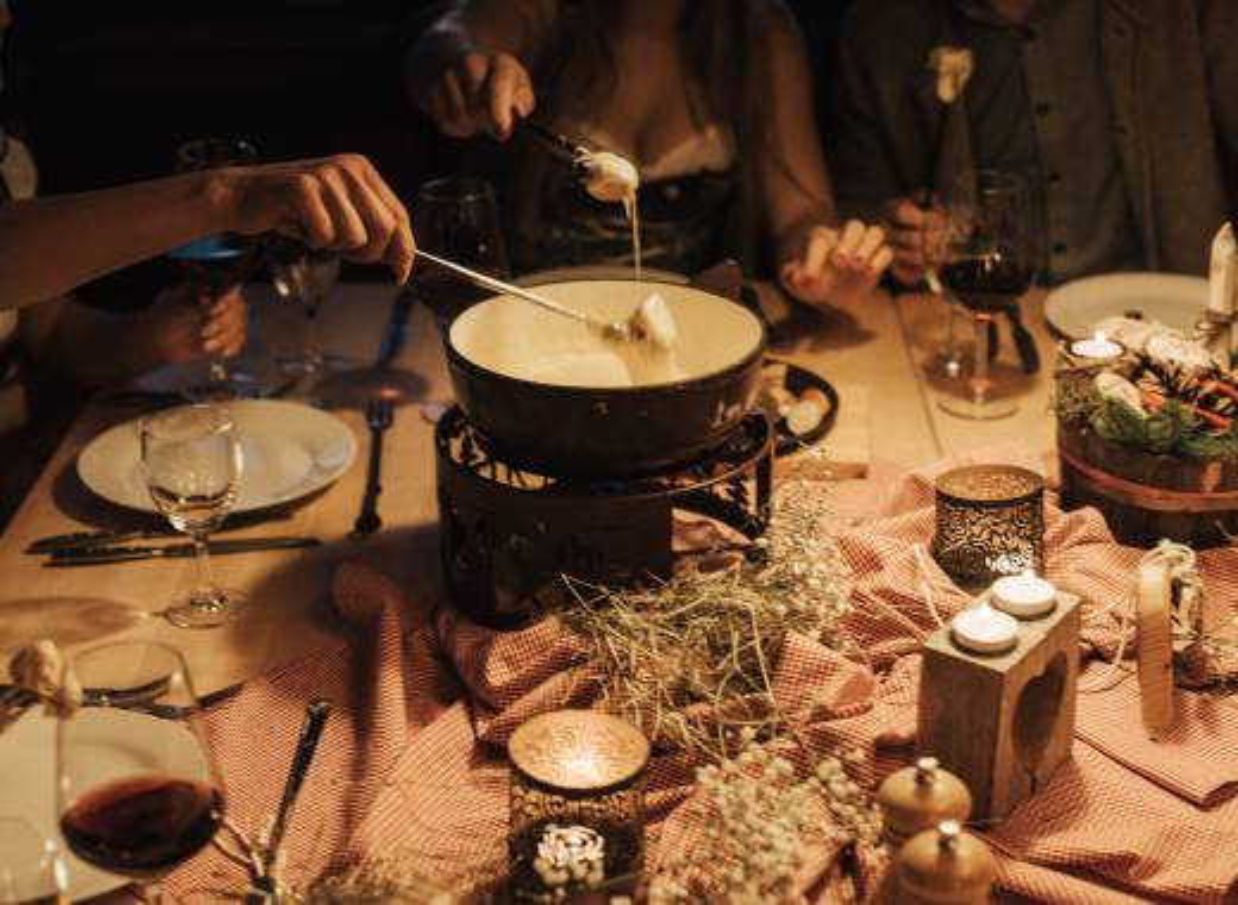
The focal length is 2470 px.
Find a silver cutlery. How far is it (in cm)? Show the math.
Position in the image: (167, 551)
Endpoints: (44, 563), (317, 541)
Apparent span = sqrt((317 - 44)**2 + (563 - 541)**2) = 274 px
Physical span ~ 21.4 cm
Distance from the camera = focal length * physical span / apparent span = 2470 * 21.4 / 274 = 192.9 cm
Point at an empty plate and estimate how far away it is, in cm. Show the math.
Position in the image: (265, 451)
Endpoints: (79, 470), (355, 444)
Apparent span = sqrt((355 - 79)**2 + (470 - 444)**2) = 277 px
Physical span ~ 23.2 cm
Distance from the camera = focal length * physical span / apparent span = 2470 * 23.2 / 277 = 206.9 cm
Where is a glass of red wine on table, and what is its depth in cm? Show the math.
Position in the image: (986, 272)
Endpoints: (979, 420), (989, 172)
Apparent span = sqrt((989 - 979)**2 + (420 - 172)**2) = 248 px
Physical span ~ 21.6 cm
Distance from the camera = focal length * physical span / apparent span = 2470 * 21.6 / 248 = 215.1 cm
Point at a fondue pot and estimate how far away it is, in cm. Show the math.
Position in the image: (603, 379)
Endpoints: (453, 384), (758, 375)
Apparent span = sqrt((758 - 453)**2 + (384 - 375)**2) = 305 px
Physical span ~ 21.7 cm
Distance from the camera = focal length * physical span / apparent span = 2470 * 21.7 / 305 = 175.7 cm
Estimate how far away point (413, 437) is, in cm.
213.6
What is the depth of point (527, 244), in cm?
265.6
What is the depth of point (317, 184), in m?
1.852
